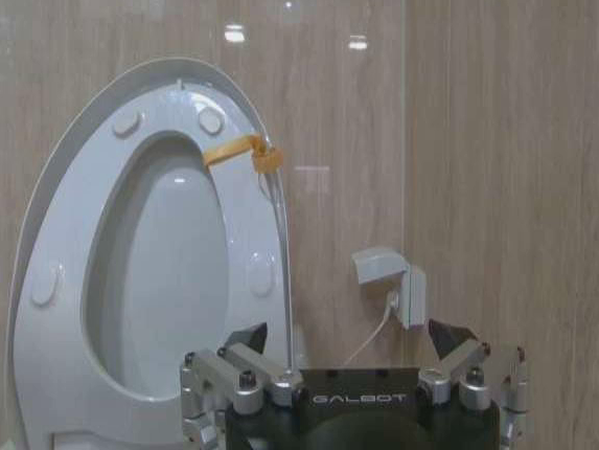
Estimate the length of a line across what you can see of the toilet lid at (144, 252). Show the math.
True span: about 36.5 cm
Endpoints: (16, 259), (280, 246)
Span in pixels = sqrt((280 - 16)^2 + (259 - 246)^2) = 264 px
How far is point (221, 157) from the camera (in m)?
0.520
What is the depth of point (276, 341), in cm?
46.9
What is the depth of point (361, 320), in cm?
83.2
